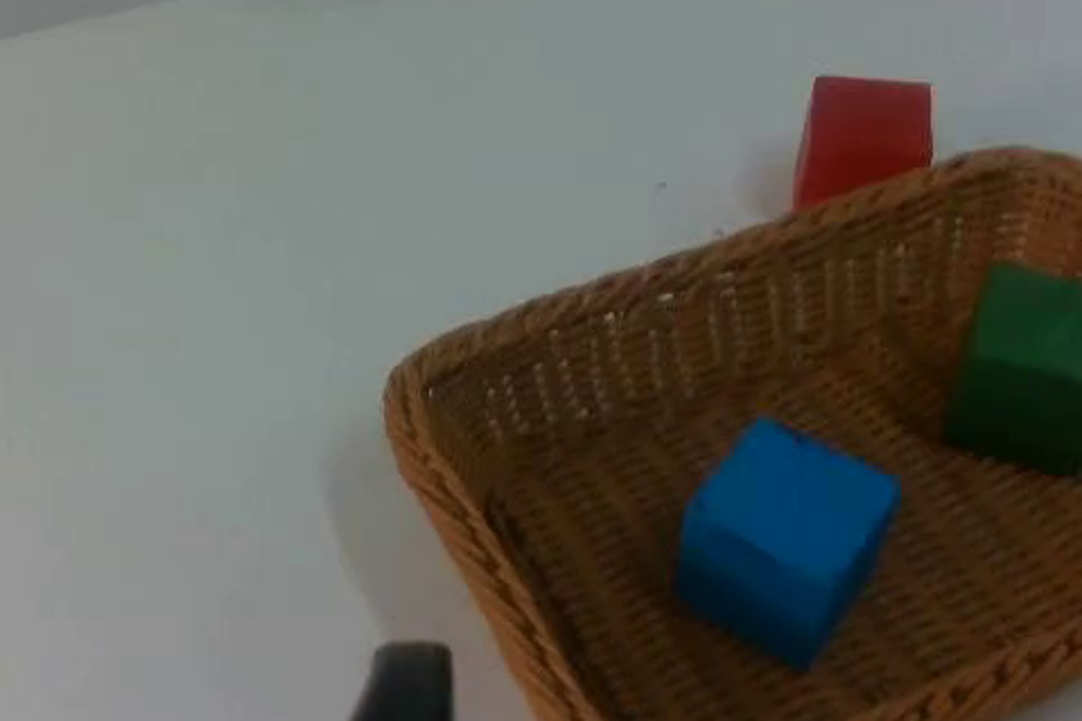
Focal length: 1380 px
Where would the green cube seen at (1035, 396) land, top or bottom, once the image is given a quarter-turn clockwise?
a. top
b. bottom
Answer: b. bottom
Reading the image from its top edge downward, does the green cube seen at (1035, 396) come after the red cube seen at (870, 127)?
a. yes
b. no
Answer: a. yes
Which direction, right or left, in the image should the green cube seen at (1035, 396) be carried to place it onto the blue cube seen at (784, 527)?
a. right
b. left
Answer: b. left
